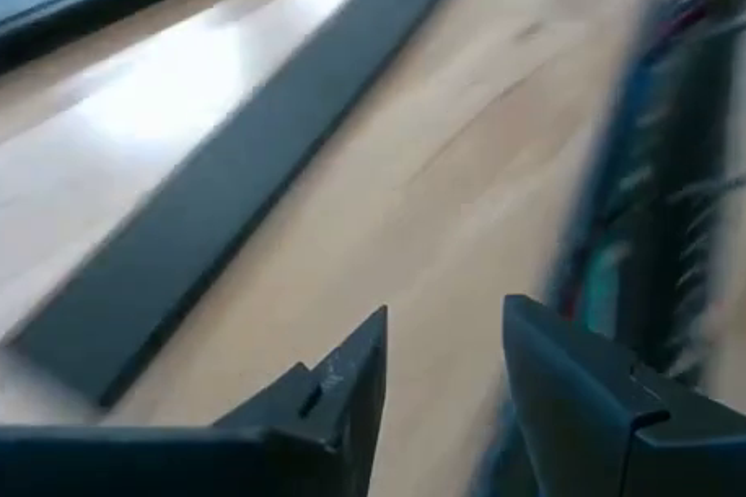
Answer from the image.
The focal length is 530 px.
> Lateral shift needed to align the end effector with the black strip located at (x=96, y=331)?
128 mm to the left
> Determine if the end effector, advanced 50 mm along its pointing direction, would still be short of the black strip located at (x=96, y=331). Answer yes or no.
yes
